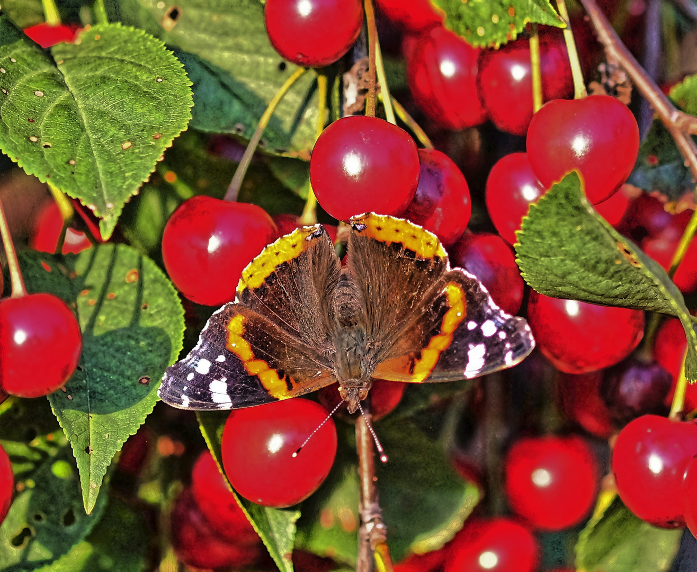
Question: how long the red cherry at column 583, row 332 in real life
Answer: 1.8 centimetres.

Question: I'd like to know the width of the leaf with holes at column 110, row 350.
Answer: 2.5 centimetres.

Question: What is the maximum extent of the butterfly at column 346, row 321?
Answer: 5.6 centimetres.

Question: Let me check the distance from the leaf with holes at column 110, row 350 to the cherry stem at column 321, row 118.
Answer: 5.0 centimetres.

